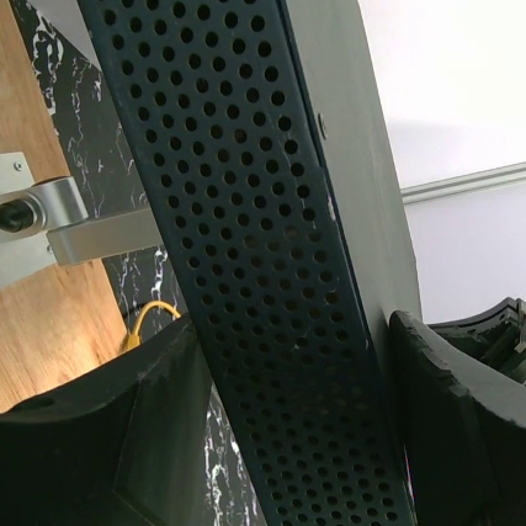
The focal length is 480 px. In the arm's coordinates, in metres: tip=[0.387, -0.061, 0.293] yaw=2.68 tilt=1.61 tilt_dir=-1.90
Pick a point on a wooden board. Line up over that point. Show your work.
Wooden board: pixel (1, 120)
Spot straight below the gripper: (304, 321)
Offset right in the image ≈ -0.013 m
Offset up in the image ≈ 0.280 m
Image right, in the arm's axes = (cos(yaw), sin(yaw)) = (cos(2.68), sin(2.68)) = (-0.895, 0.445)
Image up, in the arm's axes = (-sin(yaw), cos(yaw)) = (-0.445, -0.895)
Move = offset right * image right + offset up * image up = -0.013 * (-0.895, 0.445) + 0.280 * (-0.445, -0.895) = (-0.113, -0.256) m
New position = tip + move = (0.387, -0.061) + (-0.113, -0.256) = (0.274, -0.317) m
Length of the move = sqrt((-0.113)^2 + (-0.256)^2) = 0.280 m
Lined up before the move (within 0.02 m)? 0.280 >= 0.02, so no
